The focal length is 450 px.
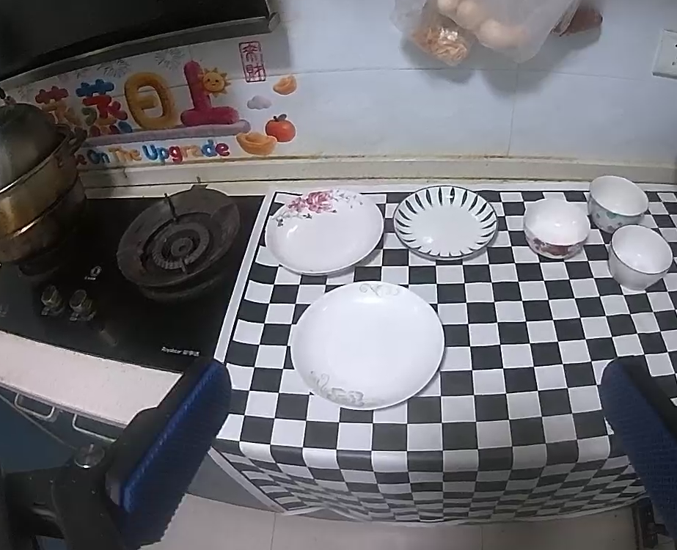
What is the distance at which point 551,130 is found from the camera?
69.7cm

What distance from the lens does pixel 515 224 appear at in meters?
0.705

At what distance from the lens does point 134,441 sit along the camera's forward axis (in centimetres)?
8.8

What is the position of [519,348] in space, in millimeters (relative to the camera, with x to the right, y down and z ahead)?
(236, 102, 559)

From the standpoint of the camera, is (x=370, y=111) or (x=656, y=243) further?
(x=370, y=111)

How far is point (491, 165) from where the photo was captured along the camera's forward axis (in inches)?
30.36

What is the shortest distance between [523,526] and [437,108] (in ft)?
3.445

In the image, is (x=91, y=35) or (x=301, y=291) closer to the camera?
(x=91, y=35)

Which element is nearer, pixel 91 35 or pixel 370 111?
pixel 91 35

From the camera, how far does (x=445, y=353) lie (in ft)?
1.890

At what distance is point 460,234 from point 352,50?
34.6 cm

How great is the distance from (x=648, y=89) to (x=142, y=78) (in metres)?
0.925

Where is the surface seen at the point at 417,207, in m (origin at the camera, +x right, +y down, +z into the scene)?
(0.136, -0.115, 0.762)

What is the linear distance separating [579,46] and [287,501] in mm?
895

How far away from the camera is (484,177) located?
2.591 feet

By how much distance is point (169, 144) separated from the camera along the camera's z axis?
86.3 centimetres

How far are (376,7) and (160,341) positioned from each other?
597mm

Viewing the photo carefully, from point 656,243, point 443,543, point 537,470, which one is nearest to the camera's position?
point 537,470

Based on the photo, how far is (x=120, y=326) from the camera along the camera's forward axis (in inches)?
26.56

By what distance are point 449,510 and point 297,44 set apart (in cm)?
78.2

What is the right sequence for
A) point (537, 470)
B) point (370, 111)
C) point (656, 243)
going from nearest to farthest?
point (537, 470) < point (656, 243) < point (370, 111)

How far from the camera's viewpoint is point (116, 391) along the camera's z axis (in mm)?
602

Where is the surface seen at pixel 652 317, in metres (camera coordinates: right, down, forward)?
(0.452, 0.075, 0.542)
